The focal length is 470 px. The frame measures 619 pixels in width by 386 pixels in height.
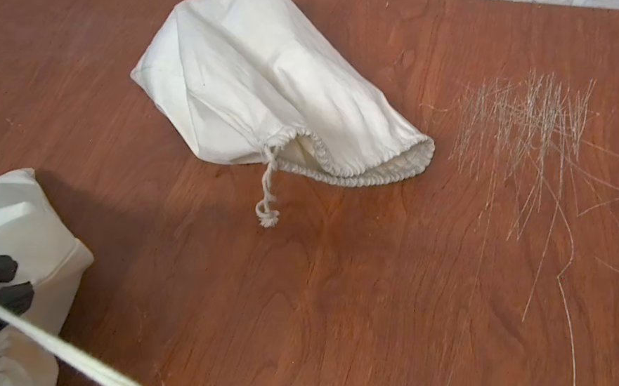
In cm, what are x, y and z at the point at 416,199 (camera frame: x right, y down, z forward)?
(9.2, 0.6, 39.1)

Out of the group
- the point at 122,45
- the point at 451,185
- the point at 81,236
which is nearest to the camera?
the point at 451,185

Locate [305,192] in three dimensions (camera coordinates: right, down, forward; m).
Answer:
(-0.001, 0.000, 0.419)

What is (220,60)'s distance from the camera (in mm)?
388

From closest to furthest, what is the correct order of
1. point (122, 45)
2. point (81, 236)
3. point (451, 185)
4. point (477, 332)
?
1. point (477, 332)
2. point (451, 185)
3. point (81, 236)
4. point (122, 45)

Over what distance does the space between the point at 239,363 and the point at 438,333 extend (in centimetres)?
14.2

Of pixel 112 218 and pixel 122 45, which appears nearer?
pixel 112 218

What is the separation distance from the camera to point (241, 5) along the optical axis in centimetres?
45.6

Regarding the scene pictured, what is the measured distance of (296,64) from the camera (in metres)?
0.401

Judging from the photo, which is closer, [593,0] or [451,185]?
[451,185]

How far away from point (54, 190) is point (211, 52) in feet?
0.659

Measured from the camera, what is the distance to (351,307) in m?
0.349

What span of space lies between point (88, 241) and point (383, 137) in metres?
0.263

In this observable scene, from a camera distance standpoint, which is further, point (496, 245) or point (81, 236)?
point (81, 236)

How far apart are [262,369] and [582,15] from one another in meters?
0.461

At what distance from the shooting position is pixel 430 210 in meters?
0.381

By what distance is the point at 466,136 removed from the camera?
1.372 feet

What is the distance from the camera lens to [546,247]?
0.341 meters

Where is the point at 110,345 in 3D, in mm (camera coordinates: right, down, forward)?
(-142, 106, 373)

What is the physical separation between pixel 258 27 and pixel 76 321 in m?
0.266

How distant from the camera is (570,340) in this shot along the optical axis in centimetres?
30.0

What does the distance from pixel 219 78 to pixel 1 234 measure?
0.166m

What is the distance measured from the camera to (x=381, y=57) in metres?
0.501
